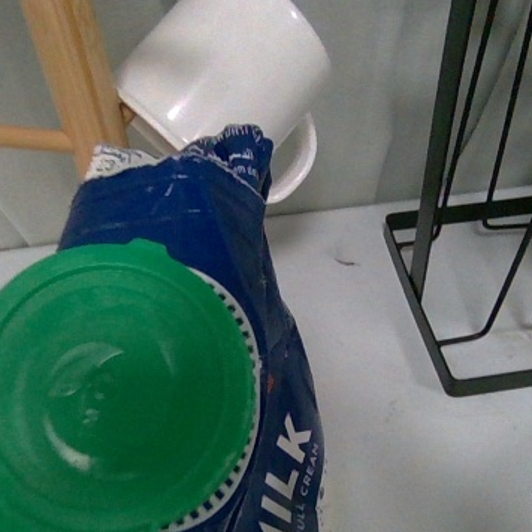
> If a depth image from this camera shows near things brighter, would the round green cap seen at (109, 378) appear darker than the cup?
no
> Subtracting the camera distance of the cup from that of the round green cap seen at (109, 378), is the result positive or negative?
negative
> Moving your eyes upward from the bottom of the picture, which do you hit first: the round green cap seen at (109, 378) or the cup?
the round green cap
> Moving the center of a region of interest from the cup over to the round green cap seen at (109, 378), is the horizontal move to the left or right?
left
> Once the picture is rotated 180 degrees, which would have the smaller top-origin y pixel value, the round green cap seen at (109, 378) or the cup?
the round green cap
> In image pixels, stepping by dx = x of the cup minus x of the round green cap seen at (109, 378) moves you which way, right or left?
right
